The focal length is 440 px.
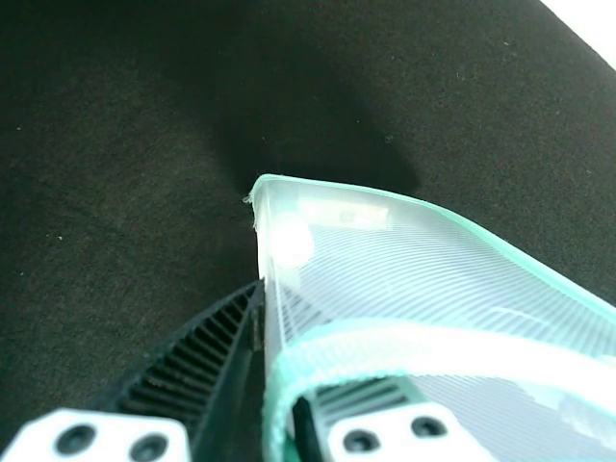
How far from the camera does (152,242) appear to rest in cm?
22.7

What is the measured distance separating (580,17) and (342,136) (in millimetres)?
145

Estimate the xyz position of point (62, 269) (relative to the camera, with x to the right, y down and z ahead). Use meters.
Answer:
(-0.119, 0.023, 0.223)

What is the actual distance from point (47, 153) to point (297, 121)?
0.402ft

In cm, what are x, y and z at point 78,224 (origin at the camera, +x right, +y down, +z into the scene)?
(-11.0, 0.0, 22.0)

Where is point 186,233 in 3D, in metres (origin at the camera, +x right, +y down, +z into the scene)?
(-0.058, 0.004, 0.228)

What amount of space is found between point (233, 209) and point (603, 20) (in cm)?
22.6

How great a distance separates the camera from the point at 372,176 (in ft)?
0.776

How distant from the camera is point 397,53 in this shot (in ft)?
0.742

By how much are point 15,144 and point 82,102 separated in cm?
3.7

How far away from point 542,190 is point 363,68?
0.413 feet

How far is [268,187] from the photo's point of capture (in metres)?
0.221

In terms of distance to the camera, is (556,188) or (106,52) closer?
(106,52)

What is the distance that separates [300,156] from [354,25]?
0.230ft

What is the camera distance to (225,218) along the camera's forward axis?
23.0 cm

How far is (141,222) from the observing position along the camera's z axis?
0.224 m

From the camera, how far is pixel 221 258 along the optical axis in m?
0.234

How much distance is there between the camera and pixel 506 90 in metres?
0.238

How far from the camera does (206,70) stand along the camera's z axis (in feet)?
0.703
